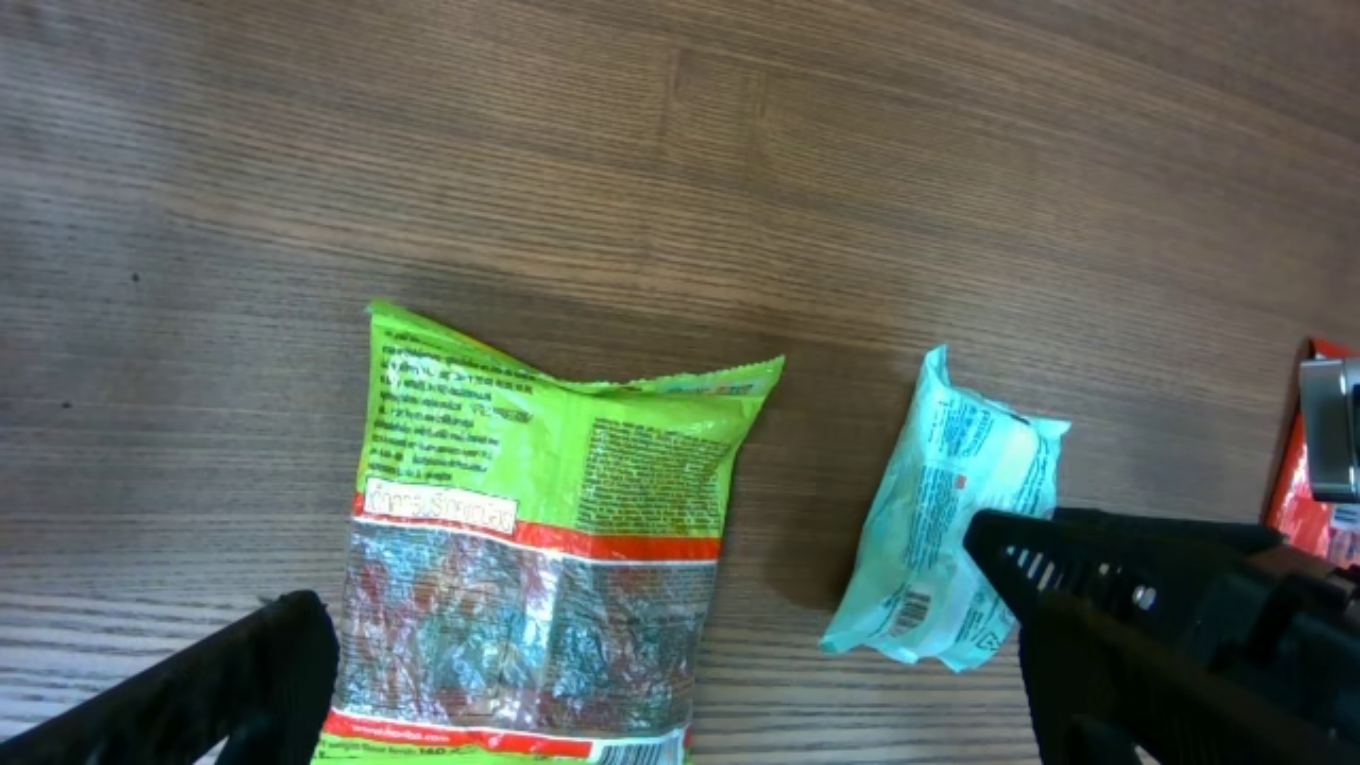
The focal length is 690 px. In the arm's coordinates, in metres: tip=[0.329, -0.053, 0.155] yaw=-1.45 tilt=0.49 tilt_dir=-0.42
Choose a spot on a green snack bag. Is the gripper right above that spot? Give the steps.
Green snack bag: pixel (540, 491)
Where the gripper would land: (567, 470)
Gap right in the image ≈ -0.009 m
Gap up in the image ≈ -0.007 m
Image right, in the arm's axes = (cos(yaw), sin(yaw)) = (cos(-1.45), sin(-1.45)) = (0.121, -0.993)
Image up, in the arm's axes = (-sin(yaw), cos(yaw)) = (0.993, 0.121)
Move = gap right × image right + gap up × image up = -0.009 × (0.121, -0.993) + (-0.007) × (0.993, 0.121) = (-0.008, 0.008) m
Target = tip + move = (0.329, -0.053) + (-0.008, 0.008) = (0.321, -0.045) m
Length of the move = √((-0.008)² + 0.008²) = 0.011 m
Lined up (within 0.02 m)? 0.011 < 0.02, so yes
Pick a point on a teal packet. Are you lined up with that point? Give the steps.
Teal packet: pixel (923, 608)
Where the gripper would land: (567, 470)
Gap right in the image ≈ 0.130 m
Gap up in the image ≈ -0.054 m
Image right, in the arm's axes = (cos(yaw), sin(yaw)) = (cos(-1.45), sin(-1.45)) = (0.121, -0.993)
Image up, in the arm's axes = (-sin(yaw), cos(yaw)) = (0.993, 0.121)
Move = gap right × image right + gap up × image up = 0.130 × (0.121, -0.993) + (-0.054) × (0.993, 0.121) = (-0.038, -0.136) m
Target = tip + move = (0.329, -0.053) + (-0.038, -0.136) = (0.291, -0.189) m
Length of the move = √((-0.038)² + (-0.136)²) = 0.141 m
Lined up (within 0.02 m)? 0.141 ≥ 0.02, so no
